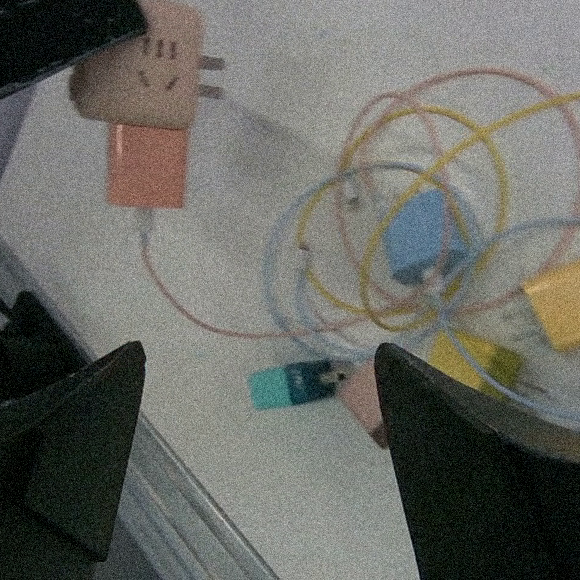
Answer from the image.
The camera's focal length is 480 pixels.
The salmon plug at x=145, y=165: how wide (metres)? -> Approximately 0.041 metres.
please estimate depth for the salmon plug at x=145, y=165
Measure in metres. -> The camera is 0.244 metres from the salmon plug at x=145, y=165.
